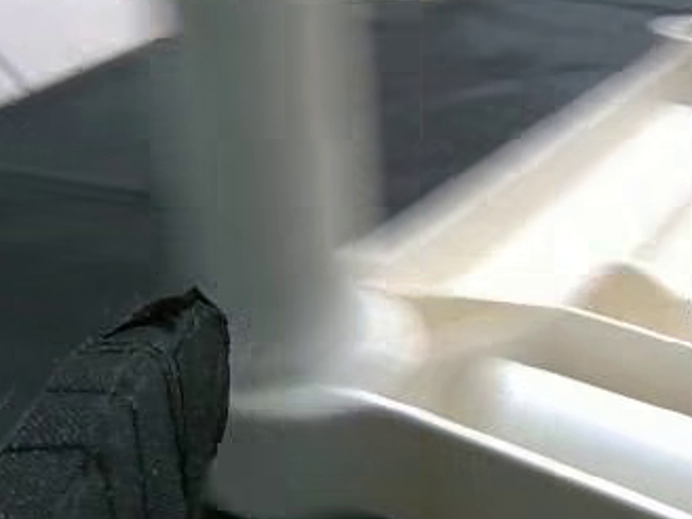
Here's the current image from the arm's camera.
What distance separates point (x=463, y=224) from the camera (centimetres)? Return JSON.
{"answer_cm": 25.1}

If I drew a straight line from point (x=682, y=60) to point (x=625, y=108), how long would it be (centimetres)? Return JSON.
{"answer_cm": 6.1}

What distance separates point (x=247, y=127) from point (x=416, y=505) (centimetres)? Return JSON.
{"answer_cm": 7.8}

Determine whether point (x=682, y=60) is positioned at a distance of less than 90 cm from the camera. Return JSON.
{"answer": true}

Can you tell if point (x=414, y=317) is more than 9 cm away from the camera? Return JSON.
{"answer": true}

What's the 3D distance point (x=463, y=224) to point (x=414, y=317) (centimetres)? Return JSON.
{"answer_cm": 6.4}

From the camera, how far is point (x=416, y=505) (centimetres)? Return JSON.
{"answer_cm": 16.3}

Compute the depth of point (x=258, y=174) in camera coordinates. I need it in centimetres. Return JSON.
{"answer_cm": 16.2}

